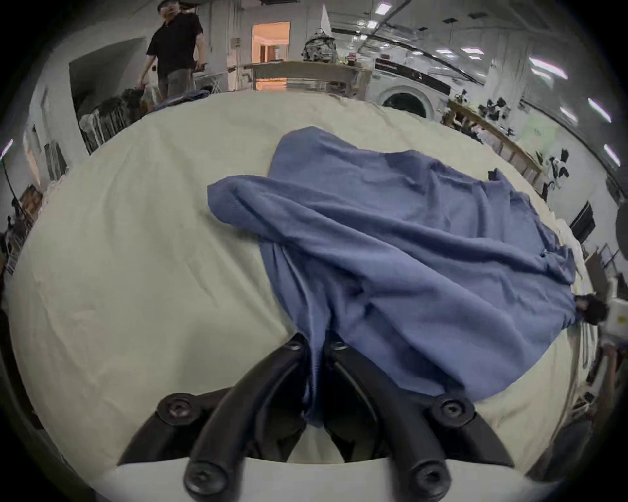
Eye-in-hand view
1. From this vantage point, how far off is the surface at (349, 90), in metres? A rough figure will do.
The camera is 1.08 m from the surface at (349, 90).
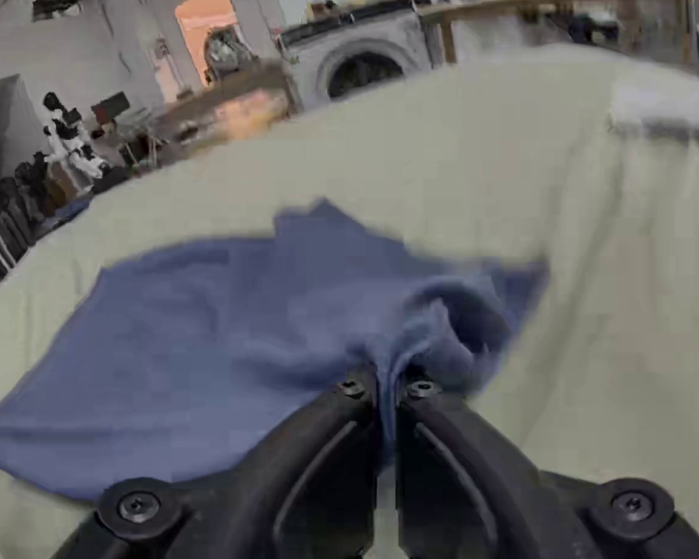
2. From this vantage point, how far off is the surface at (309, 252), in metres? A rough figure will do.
The camera is 0.27 m from the surface at (309, 252).
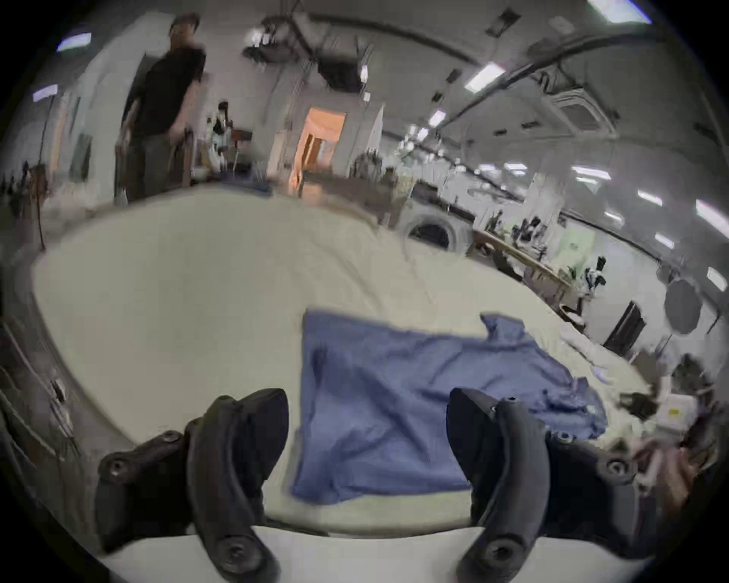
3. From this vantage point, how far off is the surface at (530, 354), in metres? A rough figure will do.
The camera is 0.46 m from the surface at (530, 354).
